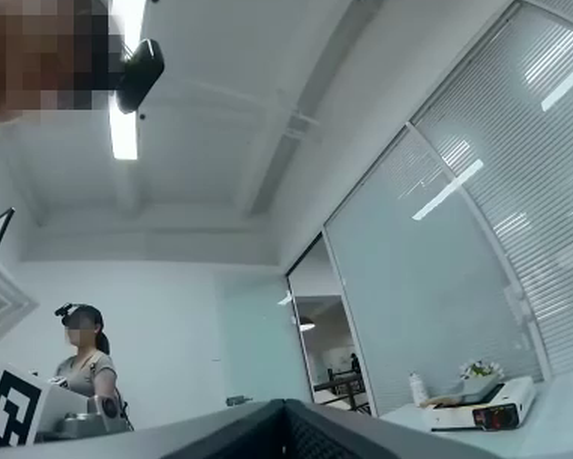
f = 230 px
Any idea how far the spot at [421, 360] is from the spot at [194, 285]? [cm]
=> About 226.5 cm.
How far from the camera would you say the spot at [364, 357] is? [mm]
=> About 1411 mm.
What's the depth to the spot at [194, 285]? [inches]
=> About 93.7 in.
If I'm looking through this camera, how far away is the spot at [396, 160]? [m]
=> About 1.488 m.
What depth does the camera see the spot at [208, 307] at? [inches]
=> About 88.6 in.
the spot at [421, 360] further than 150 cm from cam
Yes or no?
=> No.
